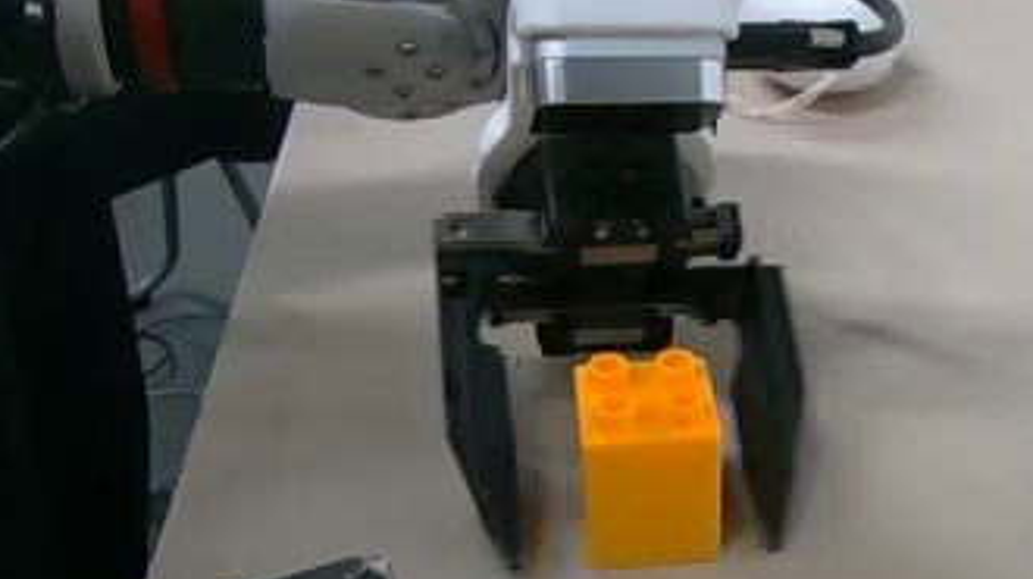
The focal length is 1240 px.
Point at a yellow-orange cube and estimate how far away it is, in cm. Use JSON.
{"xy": [649, 424], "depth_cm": 27.4}
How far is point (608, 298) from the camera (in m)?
0.322
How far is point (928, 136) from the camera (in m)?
0.478
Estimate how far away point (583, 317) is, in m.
0.324
